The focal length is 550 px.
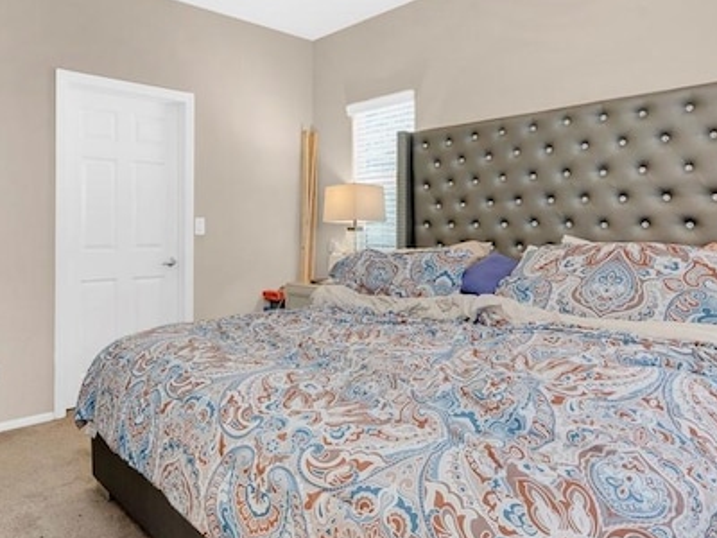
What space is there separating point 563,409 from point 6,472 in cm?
239

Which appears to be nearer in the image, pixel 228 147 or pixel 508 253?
pixel 508 253

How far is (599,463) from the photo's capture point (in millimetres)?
1037

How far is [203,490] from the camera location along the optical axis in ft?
4.47

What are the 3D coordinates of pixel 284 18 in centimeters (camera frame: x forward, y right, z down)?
(383, -54, -182)

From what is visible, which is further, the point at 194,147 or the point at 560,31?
the point at 194,147

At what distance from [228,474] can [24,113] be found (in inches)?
101

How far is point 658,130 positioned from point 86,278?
3.15m

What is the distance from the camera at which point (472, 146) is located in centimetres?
329

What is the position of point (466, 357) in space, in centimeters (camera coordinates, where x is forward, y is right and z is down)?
(161, 29, 24)

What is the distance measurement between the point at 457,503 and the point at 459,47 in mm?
3009

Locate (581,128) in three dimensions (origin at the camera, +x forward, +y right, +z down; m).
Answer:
(2.89, 1.10, -0.71)

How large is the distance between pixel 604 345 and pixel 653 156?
1.40 m

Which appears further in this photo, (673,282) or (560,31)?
(560,31)

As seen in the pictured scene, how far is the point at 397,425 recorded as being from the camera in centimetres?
120

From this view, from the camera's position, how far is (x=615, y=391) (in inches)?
51.4

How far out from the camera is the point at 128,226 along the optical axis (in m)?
3.38

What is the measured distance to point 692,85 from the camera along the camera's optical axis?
8.63 feet

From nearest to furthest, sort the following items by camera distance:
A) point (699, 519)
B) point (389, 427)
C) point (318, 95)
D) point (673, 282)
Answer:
1. point (699, 519)
2. point (389, 427)
3. point (673, 282)
4. point (318, 95)

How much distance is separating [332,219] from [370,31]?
4.65ft

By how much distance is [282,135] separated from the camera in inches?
162

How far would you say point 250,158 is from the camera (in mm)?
3929

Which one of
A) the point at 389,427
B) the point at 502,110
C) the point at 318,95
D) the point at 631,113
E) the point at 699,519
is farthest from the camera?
the point at 318,95
